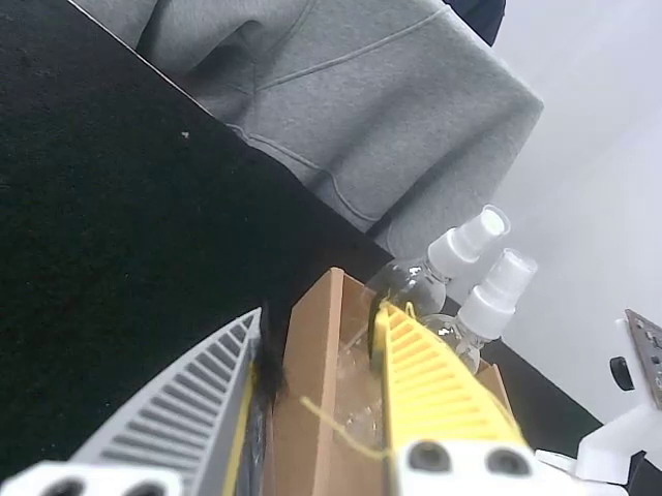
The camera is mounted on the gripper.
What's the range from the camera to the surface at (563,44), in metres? Depth: 1.233 m.
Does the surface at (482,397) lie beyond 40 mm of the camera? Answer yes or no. Yes.
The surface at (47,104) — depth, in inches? Somewhere near 12.0 in.
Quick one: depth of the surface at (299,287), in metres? 0.350 m, roughly.
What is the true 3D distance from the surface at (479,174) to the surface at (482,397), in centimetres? approx 55.1 cm
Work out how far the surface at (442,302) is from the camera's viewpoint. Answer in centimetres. The camera is 26.9 cm from the surface at (442,302).
